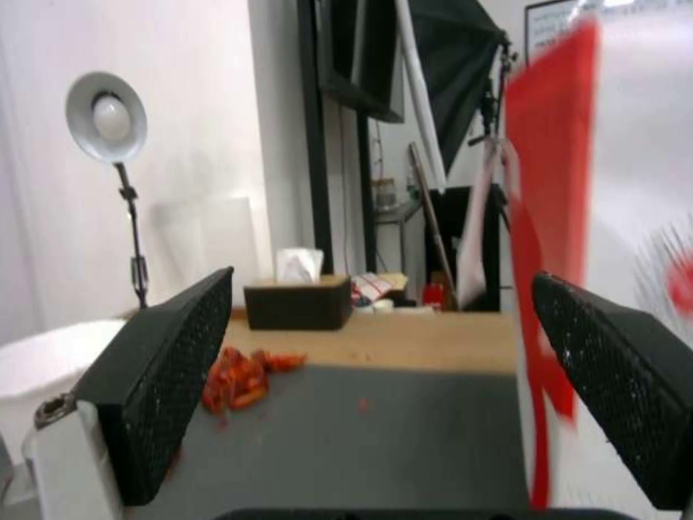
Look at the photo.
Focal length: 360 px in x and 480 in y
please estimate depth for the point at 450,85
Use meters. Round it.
1.29m from the camera.
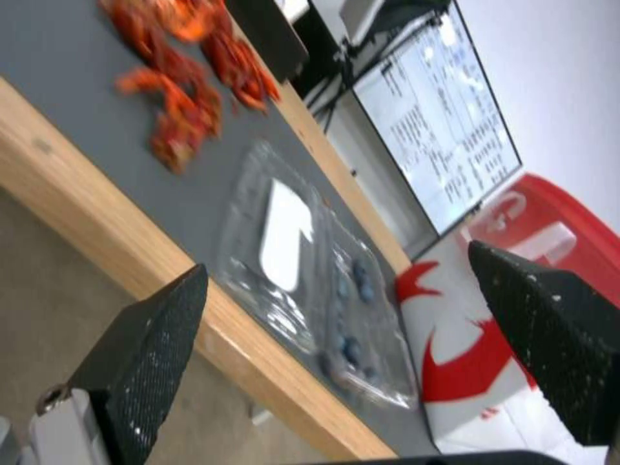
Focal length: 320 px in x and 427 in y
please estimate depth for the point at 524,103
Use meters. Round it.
2.64m from the camera.
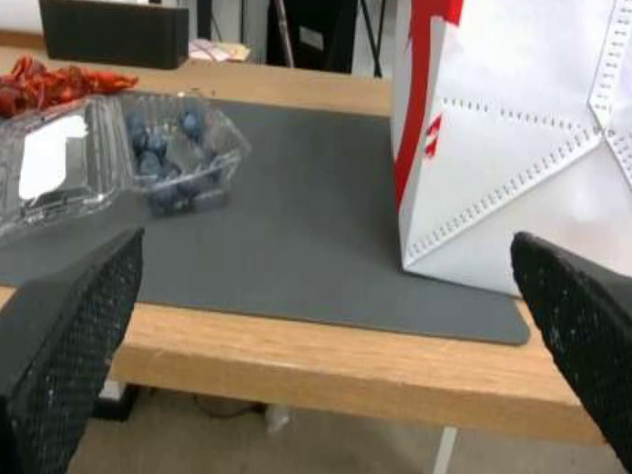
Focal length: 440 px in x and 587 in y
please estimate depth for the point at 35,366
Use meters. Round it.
0.07m from the camera.
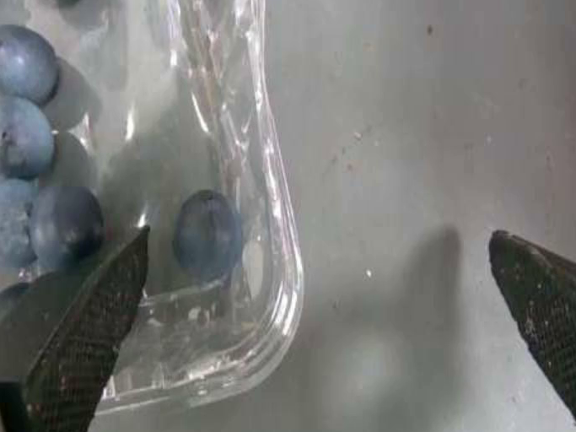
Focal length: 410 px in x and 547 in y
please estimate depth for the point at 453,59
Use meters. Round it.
0.15m from the camera.
